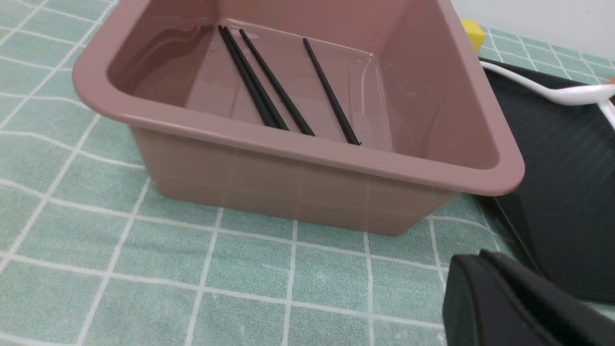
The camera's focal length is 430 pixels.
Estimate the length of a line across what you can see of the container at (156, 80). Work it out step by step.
True span ≈ 21.1 cm
Opposite edges: (108, 117), (503, 117)
Apparent span = 503 − 108 = 395 px
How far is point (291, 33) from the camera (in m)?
0.437
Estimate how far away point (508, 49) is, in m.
0.564
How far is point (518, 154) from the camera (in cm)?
23.3
